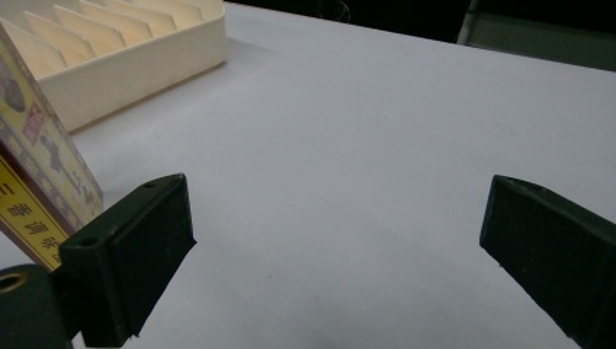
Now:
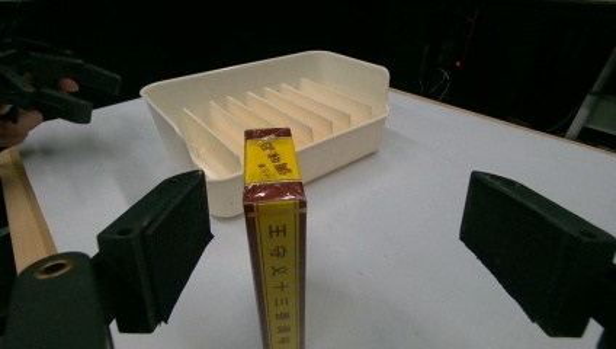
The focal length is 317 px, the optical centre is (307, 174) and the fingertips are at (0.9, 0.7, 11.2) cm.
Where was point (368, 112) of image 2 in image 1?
[197, 14]
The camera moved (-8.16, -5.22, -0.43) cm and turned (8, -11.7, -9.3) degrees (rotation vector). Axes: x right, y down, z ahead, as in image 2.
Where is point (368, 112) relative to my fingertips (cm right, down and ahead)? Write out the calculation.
Same point in image 1: (197, 14)
Lens distortion: small
Corrected for the turn = (197, 14) rotated by (-8, 11.7, 9.3) degrees = (291, 62)
Parallax in x = 291 − 368 = -77 px
Pixels from centre = 291 − 307 = -16 px
Depth = (focal length × move right − pixels from centre × move ahead) ÷ parallax = (317 × (-8.16) − (-16) × (-0.43)) ÷ (-77) = (-2586.72 − 6.88) ÷ (-77) = -2593.6 ÷ (-77) = 33.7 cm
Right of the camera = (x − centre x) × depth ÷ focal length = (368 − 307) × 33.7 ÷ 317 = 6.5 cm
Down from the camera = (y − centre y) × depth ÷ focal length = (112 − 174) × 33.7 ÷ 317 = -6.6 cm
From the fingertips = (right, down, depth) − fingertips = (6.5, -6.6, 33.7) − (0.9, 0.7, 11.2) = (5.6, -7.3, 22.5) cm
Between the fingers? no
